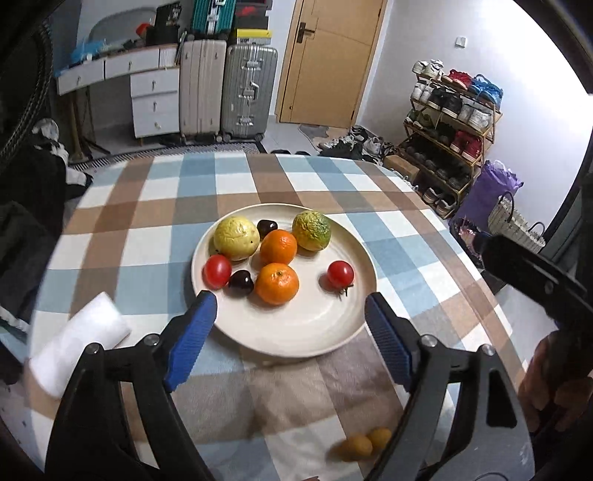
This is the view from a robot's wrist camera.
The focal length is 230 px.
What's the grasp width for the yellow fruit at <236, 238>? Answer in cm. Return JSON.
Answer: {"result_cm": 5.4}
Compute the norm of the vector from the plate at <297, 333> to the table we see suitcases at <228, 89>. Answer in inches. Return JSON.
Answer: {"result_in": 70.6}
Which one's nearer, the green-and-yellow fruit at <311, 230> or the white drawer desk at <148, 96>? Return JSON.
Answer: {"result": "green-and-yellow fruit"}
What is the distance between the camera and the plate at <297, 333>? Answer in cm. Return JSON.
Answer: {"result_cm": 22.7}
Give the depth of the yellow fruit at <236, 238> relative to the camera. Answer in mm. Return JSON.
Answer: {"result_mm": 253}
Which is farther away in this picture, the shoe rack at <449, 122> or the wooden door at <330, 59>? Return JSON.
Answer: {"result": "wooden door"}
